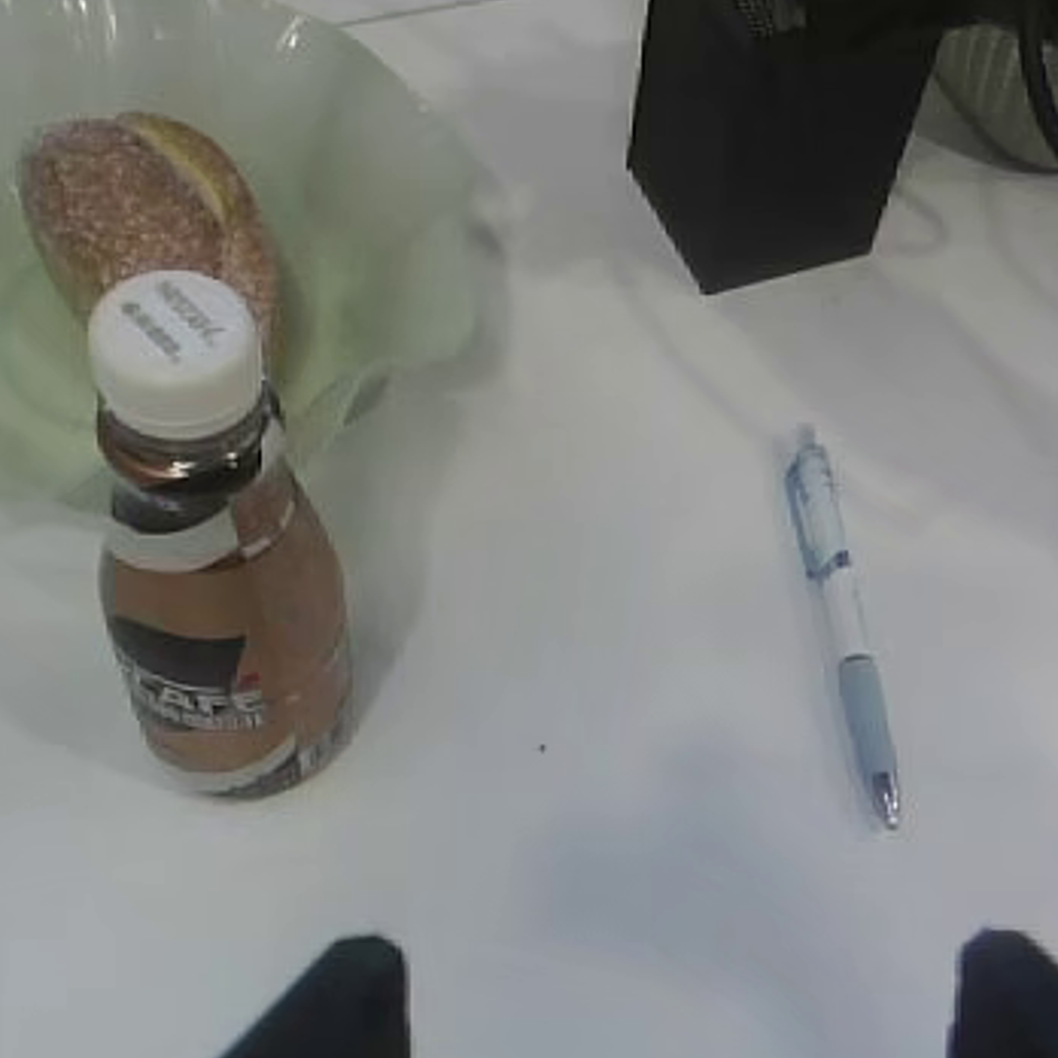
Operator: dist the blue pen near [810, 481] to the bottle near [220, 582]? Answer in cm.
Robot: 22.0 cm
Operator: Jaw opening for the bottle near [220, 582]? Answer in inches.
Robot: 1.9 in
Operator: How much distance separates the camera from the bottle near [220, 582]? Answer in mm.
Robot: 336 mm
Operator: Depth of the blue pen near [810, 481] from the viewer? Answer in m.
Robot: 0.494 m
